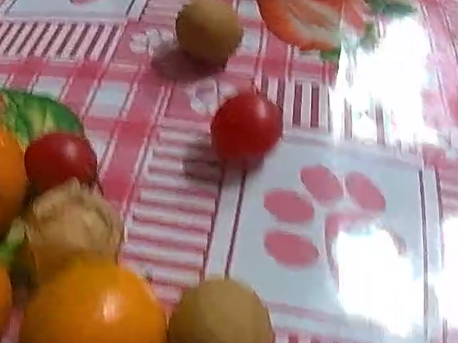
Q1. Which is longer in reality, the red tomato at pixel <248, 125> or the bigger mandarin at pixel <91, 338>?
A1. bigger mandarin

Q2. Which side of the image would the bigger mandarin move toward on its way to the small brown fruit at pixel <206, 25>, the left or the right?
A2. right

Q3. If the gripper picked up the bigger mandarin, would it bring it closer to the camera or farther from the camera to place it at the small brown fruit at pixel <206, 25>?
A3. farther

Q4. Toward the red tomato at pixel <248, 125>, does the bigger mandarin need to move up or down in the image?
A4. up

Q5. The red tomato at pixel <248, 125>: which way does the bigger mandarin have to move to get there, right or left?
A5. right

Q6. In the image, should the small brown fruit at pixel <206, 25> move up or down to reach the bigger mandarin?
A6. down

